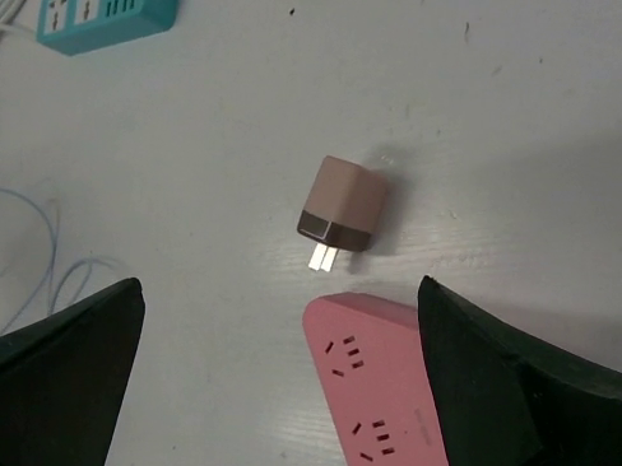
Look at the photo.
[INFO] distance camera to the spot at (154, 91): 41 cm.
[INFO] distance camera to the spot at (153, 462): 37 cm.
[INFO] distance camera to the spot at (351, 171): 25 cm.
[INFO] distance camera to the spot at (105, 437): 12 cm.
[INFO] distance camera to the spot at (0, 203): 53 cm.
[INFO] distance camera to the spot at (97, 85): 45 cm.
